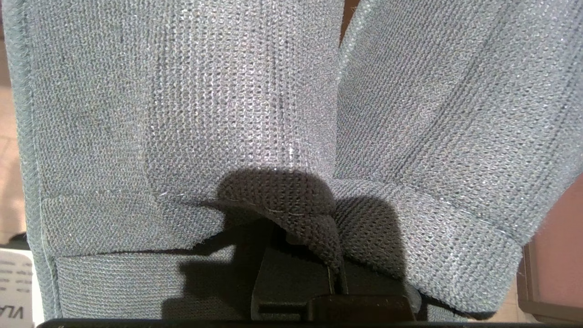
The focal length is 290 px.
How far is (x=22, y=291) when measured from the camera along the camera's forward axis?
13.83 inches

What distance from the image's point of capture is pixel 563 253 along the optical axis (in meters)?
0.583

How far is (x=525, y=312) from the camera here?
623 millimetres

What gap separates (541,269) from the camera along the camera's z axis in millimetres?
617

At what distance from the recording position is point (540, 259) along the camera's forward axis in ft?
2.048

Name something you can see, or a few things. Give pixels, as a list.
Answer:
- slippers (191, 114)

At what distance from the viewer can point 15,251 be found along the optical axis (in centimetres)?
36.2
